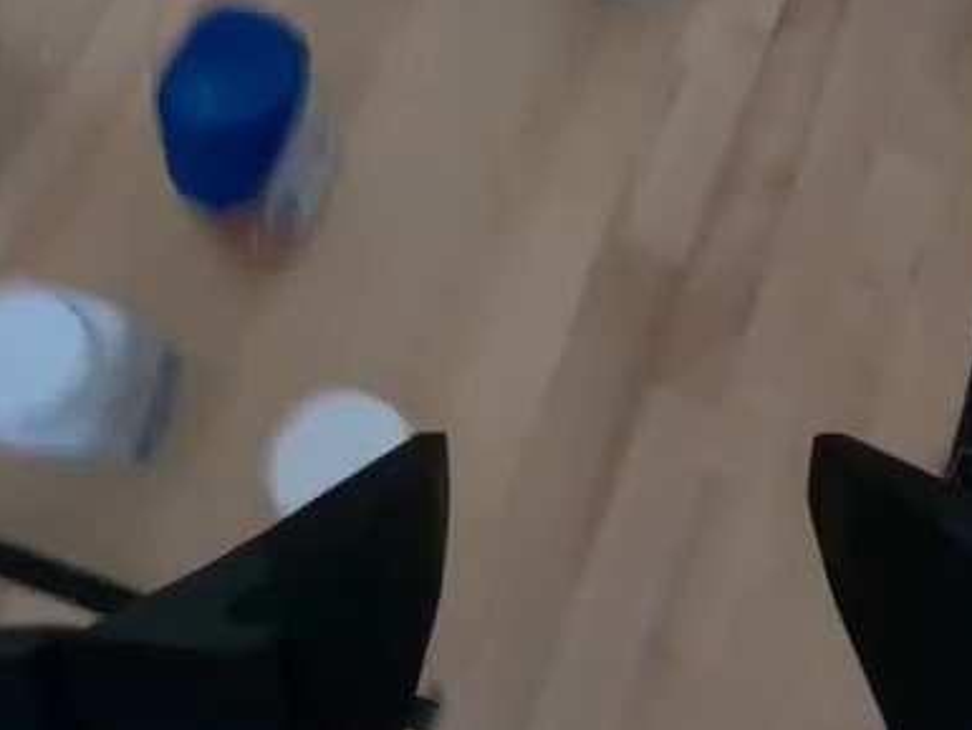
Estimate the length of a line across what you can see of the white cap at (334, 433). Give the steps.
True size ~ 4.0 cm
Edges: (269, 476), (383, 402)
Apparent size = sqrt((383 - 269)**2 + (476 - 402)**2) = 136 px
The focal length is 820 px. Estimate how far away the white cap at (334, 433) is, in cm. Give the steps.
Distance = focal length * true size / apparent size = 820 * 4.0 / 136 = 24.1 cm
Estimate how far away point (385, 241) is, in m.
0.335
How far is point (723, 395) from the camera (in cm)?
50.0
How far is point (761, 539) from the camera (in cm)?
48.3
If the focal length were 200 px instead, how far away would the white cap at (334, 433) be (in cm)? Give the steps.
Distance = focal length * true size / apparent size = 200 * 4.0 / 136 = 5.9 cm
